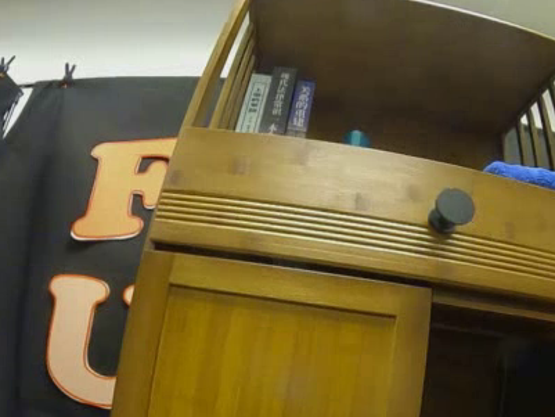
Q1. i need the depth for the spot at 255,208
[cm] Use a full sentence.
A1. The camera is separated from the spot at 255,208 by 42.8 cm.

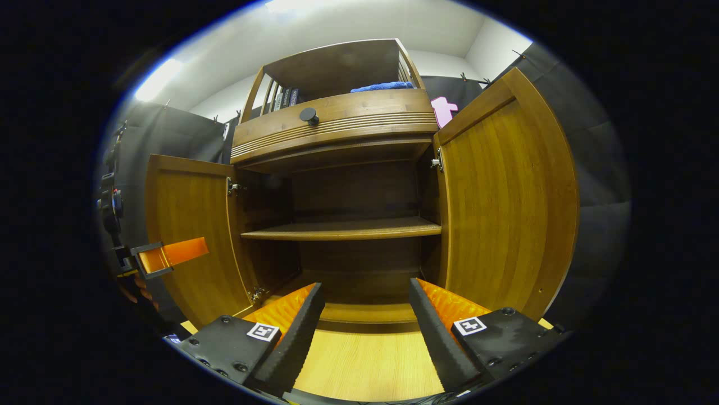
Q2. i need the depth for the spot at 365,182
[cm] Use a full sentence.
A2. The camera is separated from the spot at 365,182 by 28.1 cm.

